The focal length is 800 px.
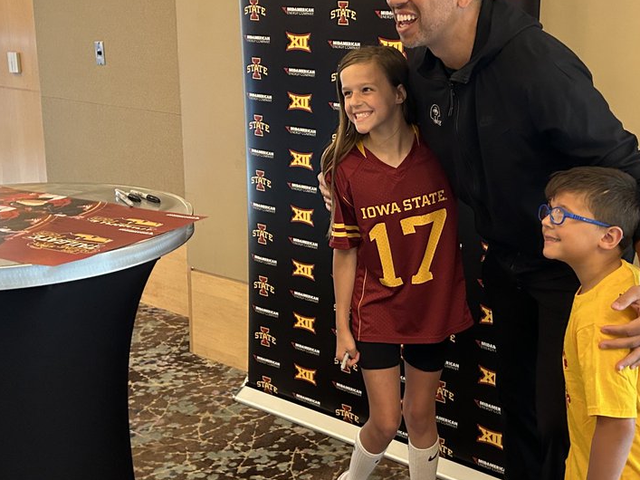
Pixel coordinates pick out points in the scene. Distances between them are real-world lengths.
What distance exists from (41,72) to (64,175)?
572mm

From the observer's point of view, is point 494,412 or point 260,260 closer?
point 494,412

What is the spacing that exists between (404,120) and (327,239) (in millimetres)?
959

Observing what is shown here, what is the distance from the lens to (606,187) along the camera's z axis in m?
1.52

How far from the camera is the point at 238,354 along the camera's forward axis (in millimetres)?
3711

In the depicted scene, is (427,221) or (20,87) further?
(20,87)

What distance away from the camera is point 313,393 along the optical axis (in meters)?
3.19

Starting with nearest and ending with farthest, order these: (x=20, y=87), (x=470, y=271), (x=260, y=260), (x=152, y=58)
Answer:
(x=470, y=271) < (x=260, y=260) < (x=152, y=58) < (x=20, y=87)

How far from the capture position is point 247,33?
9.97 ft

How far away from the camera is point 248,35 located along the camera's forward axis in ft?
9.97

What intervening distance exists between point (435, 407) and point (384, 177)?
96 cm

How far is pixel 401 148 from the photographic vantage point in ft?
6.87

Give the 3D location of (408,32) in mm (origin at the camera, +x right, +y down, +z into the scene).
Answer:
(201, -473, 1799)

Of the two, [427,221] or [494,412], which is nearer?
[427,221]

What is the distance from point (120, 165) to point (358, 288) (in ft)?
8.05

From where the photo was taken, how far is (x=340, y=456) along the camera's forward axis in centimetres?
295

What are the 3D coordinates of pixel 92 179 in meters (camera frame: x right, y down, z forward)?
(-1.21, -0.33, 4.47)

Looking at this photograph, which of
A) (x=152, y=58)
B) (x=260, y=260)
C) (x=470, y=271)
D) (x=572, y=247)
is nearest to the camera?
(x=572, y=247)

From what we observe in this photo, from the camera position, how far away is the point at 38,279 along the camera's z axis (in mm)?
1511

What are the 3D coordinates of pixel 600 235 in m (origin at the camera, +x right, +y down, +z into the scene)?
(0.55, -0.01, 1.52)

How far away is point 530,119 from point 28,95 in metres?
3.87

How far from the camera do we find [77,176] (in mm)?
4566

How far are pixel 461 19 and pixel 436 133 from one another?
327 mm
